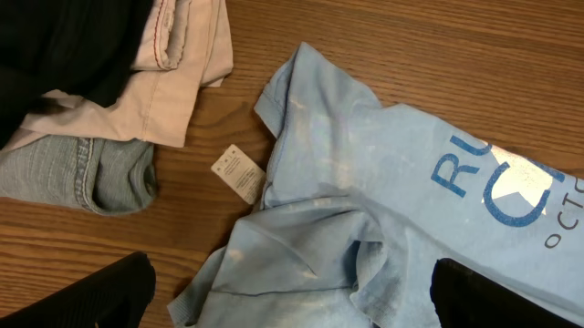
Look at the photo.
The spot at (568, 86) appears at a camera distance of 25.0 cm.
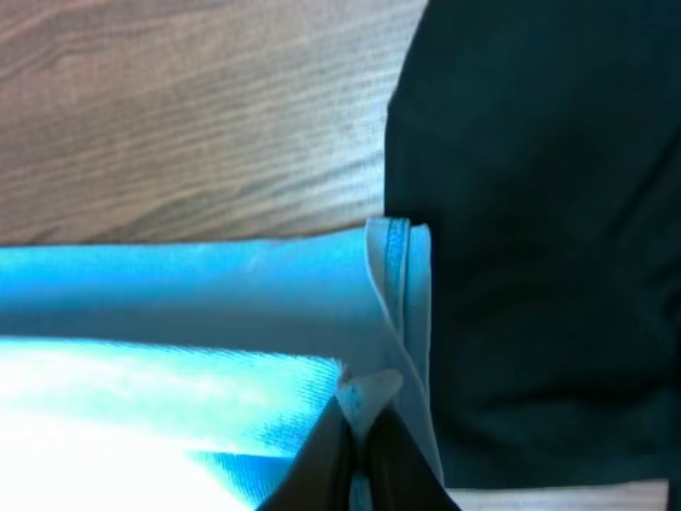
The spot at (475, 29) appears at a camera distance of 18.1 cm.
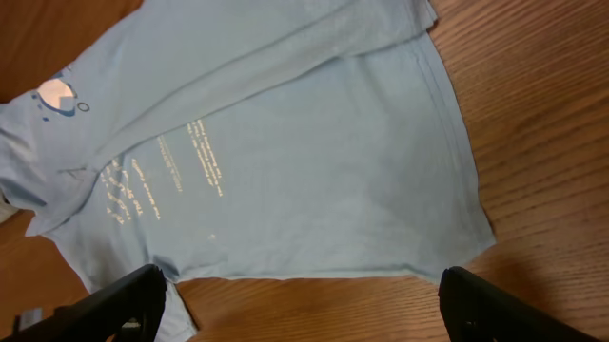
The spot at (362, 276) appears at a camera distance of 30.6 cm.
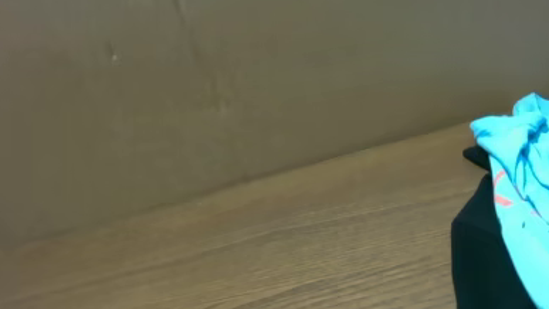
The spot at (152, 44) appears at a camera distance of 57.1 cm.
